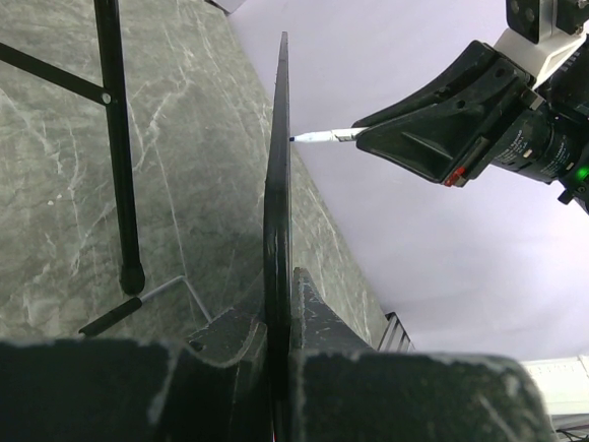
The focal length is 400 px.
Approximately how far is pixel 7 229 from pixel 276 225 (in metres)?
0.265

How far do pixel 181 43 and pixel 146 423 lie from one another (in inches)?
25.69

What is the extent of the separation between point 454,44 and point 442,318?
19.93 inches

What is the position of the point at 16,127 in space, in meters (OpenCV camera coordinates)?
(-0.221, -0.074, 0.320)

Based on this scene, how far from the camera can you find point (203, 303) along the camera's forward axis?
0.398 metres

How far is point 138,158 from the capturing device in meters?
0.417

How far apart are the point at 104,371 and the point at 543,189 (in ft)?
2.528

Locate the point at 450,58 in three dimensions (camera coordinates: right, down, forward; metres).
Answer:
(0.270, -0.282, 0.683)

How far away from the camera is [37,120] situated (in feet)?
1.106

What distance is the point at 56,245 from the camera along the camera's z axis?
0.302m

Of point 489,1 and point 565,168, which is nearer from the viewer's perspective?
point 565,168

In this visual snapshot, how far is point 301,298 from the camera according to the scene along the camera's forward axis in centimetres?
10.7

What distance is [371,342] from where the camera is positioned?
0.675 meters

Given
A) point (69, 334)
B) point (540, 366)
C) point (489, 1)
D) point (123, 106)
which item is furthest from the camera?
point (489, 1)

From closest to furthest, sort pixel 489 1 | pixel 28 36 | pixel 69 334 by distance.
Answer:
pixel 69 334, pixel 28 36, pixel 489 1

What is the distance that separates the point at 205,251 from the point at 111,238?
0.111 m

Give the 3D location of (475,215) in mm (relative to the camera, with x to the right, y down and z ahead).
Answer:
(330, -9, 713)

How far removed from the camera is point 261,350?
0.076 meters

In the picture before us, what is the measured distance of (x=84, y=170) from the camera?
35.4 centimetres

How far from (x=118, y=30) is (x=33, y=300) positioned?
185 millimetres

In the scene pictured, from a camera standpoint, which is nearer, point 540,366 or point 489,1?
point 540,366

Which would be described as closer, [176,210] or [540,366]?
[176,210]

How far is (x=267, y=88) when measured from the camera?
803 millimetres
